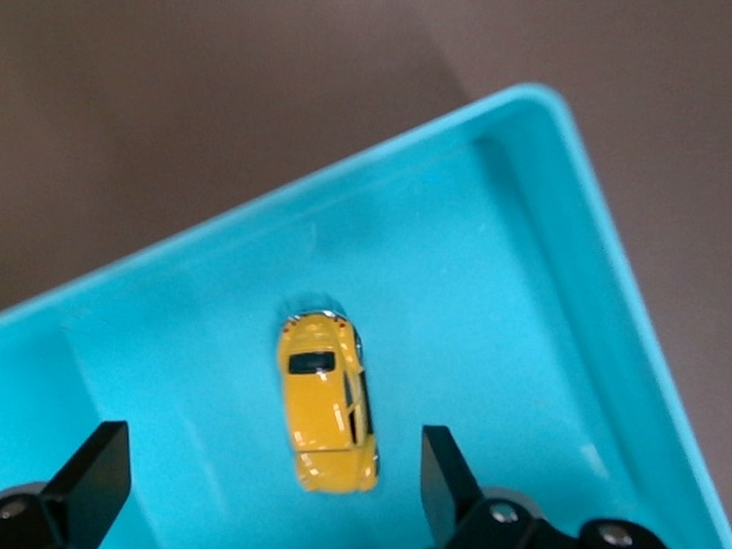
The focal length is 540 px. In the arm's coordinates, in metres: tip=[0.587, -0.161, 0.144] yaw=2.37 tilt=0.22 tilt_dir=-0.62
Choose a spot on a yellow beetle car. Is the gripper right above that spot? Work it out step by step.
Yellow beetle car: pixel (318, 350)
Going straight down, the gripper lands at: (346, 317)
Error right in the image ≈ -0.012 m
Error up in the image ≈ -0.013 m
Image right, in the arm's axes = (cos(yaw), sin(yaw)) = (cos(2.37), sin(2.37)) = (-0.717, 0.697)
Image up, in the arm's axes = (-sin(yaw), cos(yaw)) = (-0.697, -0.717)
Move = error right × image right + error up × image up = -0.012 × (-0.717, 0.697) + (-0.013) × (-0.697, -0.717) = (0.018, 0.001) m
New position = tip + move = (0.587, -0.161) + (0.018, 0.001) = (0.605, -0.160) m
Distance to move = √(0.018² + 0.001²) = 0.018 m
Lined up (within 0.02 m)? 0.018 < 0.02, so yes
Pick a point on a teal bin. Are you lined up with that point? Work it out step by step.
Teal bin: pixel (460, 239)
Going straight down, the gripper lands at: (346, 317)
Error right in the image ≈ 0.061 m
Error up in the image ≈ 0.042 m
Image right, in the arm's axes = (cos(yaw), sin(yaw)) = (cos(2.37), sin(2.37)) = (-0.717, 0.697)
Image up, in the arm's axes = (-sin(yaw), cos(yaw)) = (-0.697, -0.717)
Move = error right × image right + error up × image up = 0.061 × (-0.717, 0.697) + 0.042 × (-0.697, -0.717) = (-0.073, 0.012) m
New position = tip + move = (0.587, -0.161) + (-0.073, 0.012) = (0.514, -0.149) m
Distance to move = √((-0.073)² + 0.012²) = 0.074 m
Lined up (within 0.02 m)? 0.074 ≥ 0.02, so no
